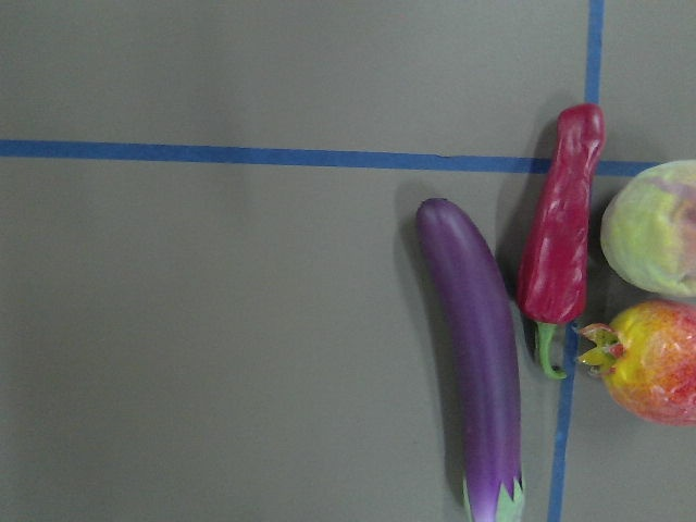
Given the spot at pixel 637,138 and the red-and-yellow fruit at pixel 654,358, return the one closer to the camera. Of the spot at pixel 637,138 and the red-and-yellow fruit at pixel 654,358, nearest the camera position is the red-and-yellow fruit at pixel 654,358.
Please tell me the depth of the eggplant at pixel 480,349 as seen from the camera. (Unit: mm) From the viewpoint of this photo, the eggplant at pixel 480,349 is 306 millimetres away.
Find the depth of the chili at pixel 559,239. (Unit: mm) In camera coordinates, the chili at pixel 559,239 has a depth of 303 millimetres.
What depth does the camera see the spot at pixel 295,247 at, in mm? The camera sees the spot at pixel 295,247 at a depth of 323 millimetres.
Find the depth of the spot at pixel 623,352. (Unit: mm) From the look of it, the spot at pixel 623,352 is 307 millimetres from the camera.
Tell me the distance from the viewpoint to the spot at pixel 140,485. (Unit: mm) The estimated depth of the spot at pixel 140,485 from the camera is 331 millimetres.
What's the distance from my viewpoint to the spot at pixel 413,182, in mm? The z-distance from the camera to the spot at pixel 413,182 is 326 millimetres.
